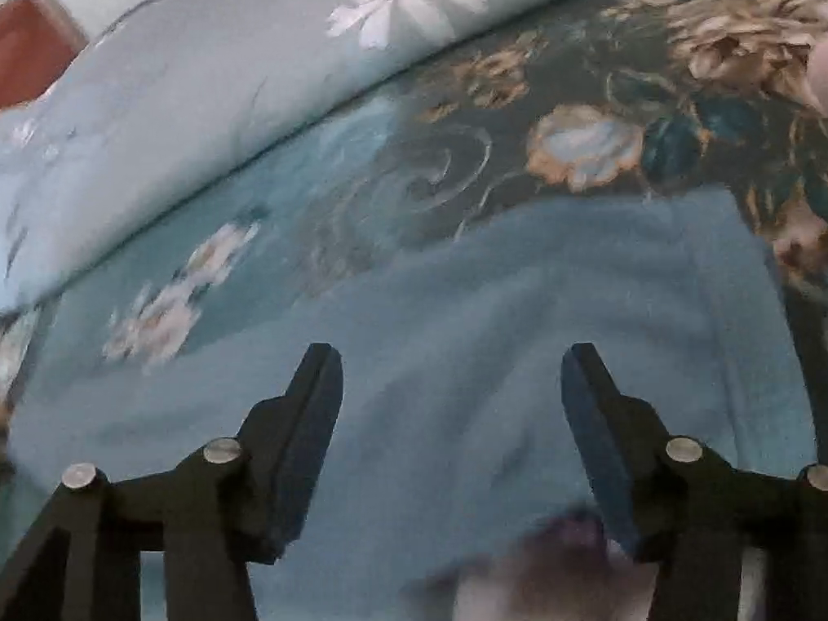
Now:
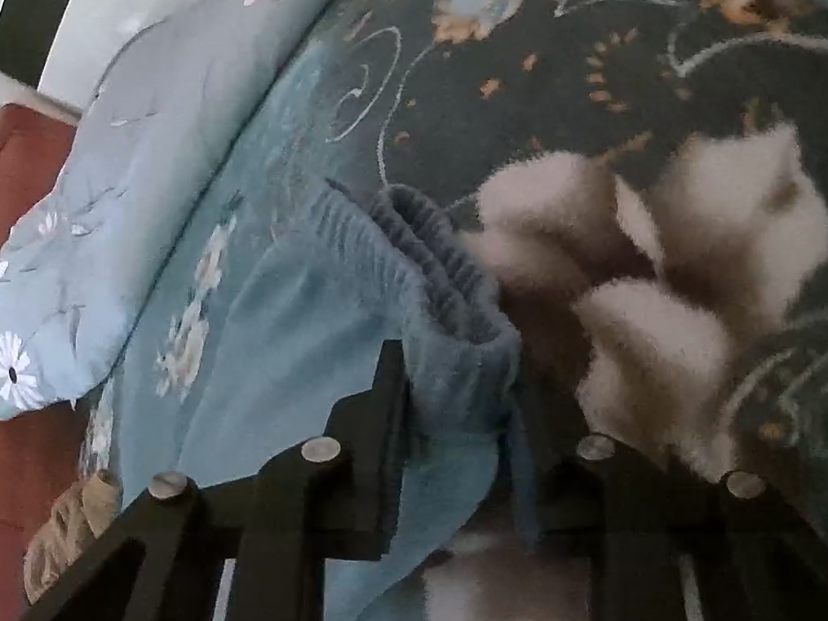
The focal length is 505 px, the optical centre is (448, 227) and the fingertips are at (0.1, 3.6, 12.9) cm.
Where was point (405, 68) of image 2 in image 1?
[492, 179]
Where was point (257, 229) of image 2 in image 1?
[289, 253]
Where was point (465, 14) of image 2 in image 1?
[561, 158]
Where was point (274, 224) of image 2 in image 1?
[314, 258]
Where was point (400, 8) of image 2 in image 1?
[490, 118]
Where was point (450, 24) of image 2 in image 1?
[545, 159]
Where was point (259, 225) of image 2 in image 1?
[292, 250]
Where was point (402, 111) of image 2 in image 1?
[484, 218]
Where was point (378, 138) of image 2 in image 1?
[455, 232]
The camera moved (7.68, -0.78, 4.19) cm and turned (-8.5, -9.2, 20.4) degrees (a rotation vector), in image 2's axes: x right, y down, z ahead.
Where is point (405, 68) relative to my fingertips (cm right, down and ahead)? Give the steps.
Same point in image 1: (492, 179)
Lens distortion: small
With the camera's turn undone = (492, 179) rotated by (8.5, 9.2, -20.4) degrees = (542, 73)
Disparity in x = 542 - 405 = 137 px
Pixels from centre = 542 - 448 = 94 px
Depth = (focal length * move right - pixels from centre * move ahead) / disparity = (505 * 7.68 - 94 * 4.19) / 137 = (3878.4 - 393.86) / 137 = 3484.54 / 137 = 25.4 cm
Right of the camera: about -2.3 cm
Down from the camera: about -8.3 cm
Offset = (right, down, depth) - fingertips = (-2.3, -8.3, 25.4) - (0.1, 3.6, 12.9) = (-2.4, -11.9, 12.5) cm
Would the fingertips close on that exact spot? no
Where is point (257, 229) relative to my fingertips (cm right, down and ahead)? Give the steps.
Same point in image 1: (289, 253)
Lens distortion: small
With the camera's turn undone = (289, 253) rotated by (8.5, 9.2, -20.4) degrees = (379, 218)
Disparity in x = 379 - 257 = 122 px
Pixels from centre = 379 - 448 = -69 px
Depth = (focal length * move right - pixels from centre * move ahead) / disparity = (505 * 7.68 - (-69) * 4.19) / 122 = (3878.4 - (-289.11)) / 122 = 4167.51 / 122 = 34.2 cm
Right of the camera: about -13.7 cm
Down from the camera: about 0.2 cm
Offset = (right, down, depth) - fingertips = (-13.7, 0.2, 34.2) - (0.1, 3.6, 12.9) = (-13.8, -3.4, 21.3) cm
Would the fingertips close on that exact spot? no
